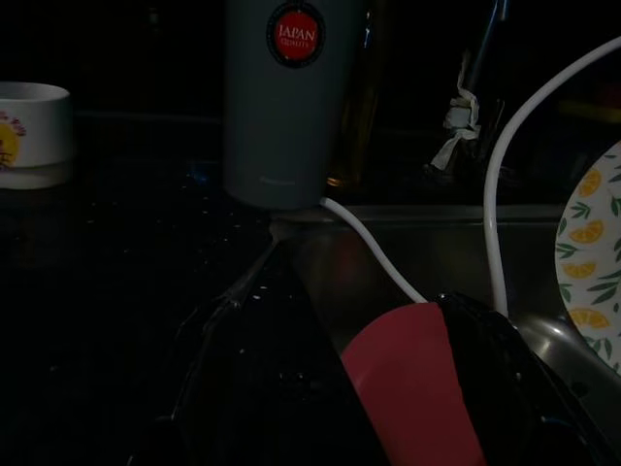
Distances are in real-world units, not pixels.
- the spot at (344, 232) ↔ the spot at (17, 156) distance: 32 cm
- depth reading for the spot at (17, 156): 34 cm
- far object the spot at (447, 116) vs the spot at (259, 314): The spot at (447, 116)
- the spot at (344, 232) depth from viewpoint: 45 cm
